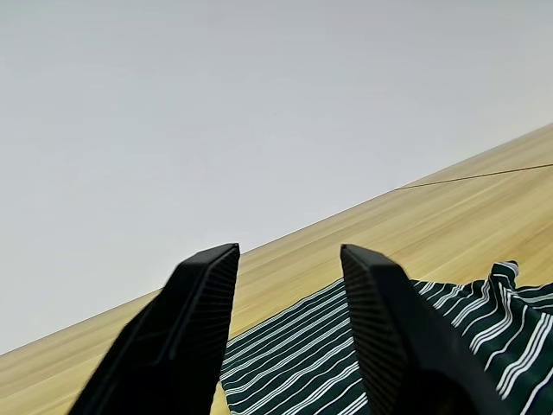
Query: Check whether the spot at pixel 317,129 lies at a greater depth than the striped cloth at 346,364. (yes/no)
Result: yes
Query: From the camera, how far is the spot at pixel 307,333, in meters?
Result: Estimated at 0.337 m.
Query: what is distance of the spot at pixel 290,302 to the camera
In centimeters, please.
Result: That's 42.6 cm.
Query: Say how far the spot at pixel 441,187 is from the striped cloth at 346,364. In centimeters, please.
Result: My estimate is 70.9 cm.
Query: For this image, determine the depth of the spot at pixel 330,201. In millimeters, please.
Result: Around 836 mm.
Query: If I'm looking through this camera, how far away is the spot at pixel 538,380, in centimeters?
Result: Depth: 19.1 cm.
